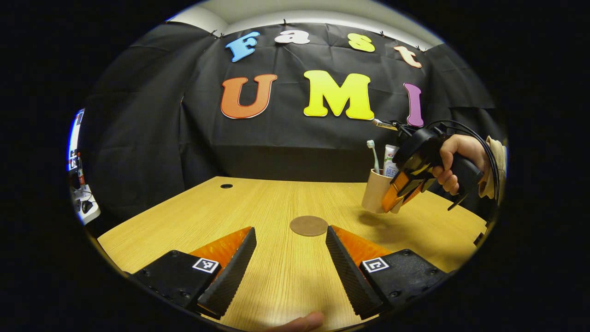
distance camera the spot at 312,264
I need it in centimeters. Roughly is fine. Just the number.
19
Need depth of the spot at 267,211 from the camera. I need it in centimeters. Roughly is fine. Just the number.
37
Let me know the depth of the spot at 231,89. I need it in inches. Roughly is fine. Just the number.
23
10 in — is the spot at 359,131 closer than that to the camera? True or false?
false
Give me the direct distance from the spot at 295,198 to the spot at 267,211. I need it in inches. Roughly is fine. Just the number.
5
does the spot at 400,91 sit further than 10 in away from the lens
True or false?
true
